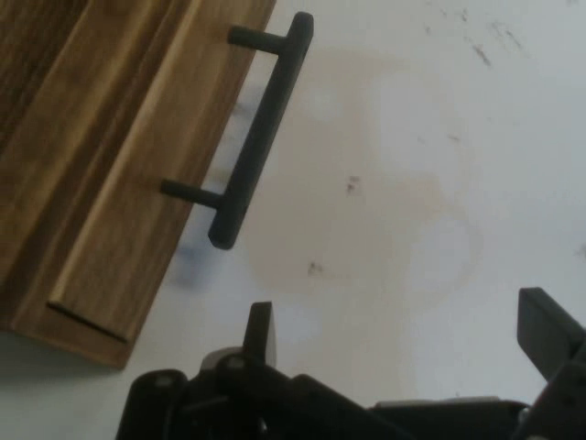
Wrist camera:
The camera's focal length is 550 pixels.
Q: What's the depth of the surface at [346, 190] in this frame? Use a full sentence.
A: The distance between the camera and the surface at [346, 190] comes out to 17 inches.
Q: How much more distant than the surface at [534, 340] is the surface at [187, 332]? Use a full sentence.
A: The extra depth of the surface at [187, 332] over the surface at [534, 340] is 9 inches.
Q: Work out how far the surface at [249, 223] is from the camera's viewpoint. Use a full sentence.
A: Along the camera's viewing axis, the surface at [249, 223] is 17 inches out.
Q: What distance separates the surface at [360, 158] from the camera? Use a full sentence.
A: Relative to the camera, the surface at [360, 158] sits at a depth of 17 inches.
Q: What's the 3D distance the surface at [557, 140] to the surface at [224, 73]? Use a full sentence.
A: The 3D distance between the surface at [557, 140] and the surface at [224, 73] comes to 10 inches.
